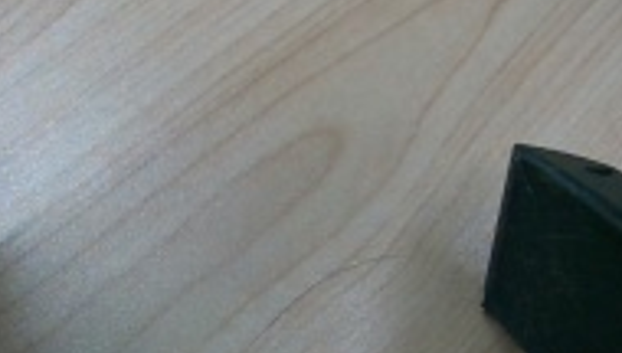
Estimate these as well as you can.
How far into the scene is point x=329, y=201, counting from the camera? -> 11 cm or so.
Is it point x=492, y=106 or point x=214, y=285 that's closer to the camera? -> Point x=214, y=285 sits closer.
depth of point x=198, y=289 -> Depth: 10 cm.
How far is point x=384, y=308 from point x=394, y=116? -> 3 cm or so.
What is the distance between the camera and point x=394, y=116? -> 12 cm, roughly.
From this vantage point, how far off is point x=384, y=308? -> About 11 cm.
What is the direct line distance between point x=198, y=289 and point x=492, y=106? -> Looks like 6 cm.
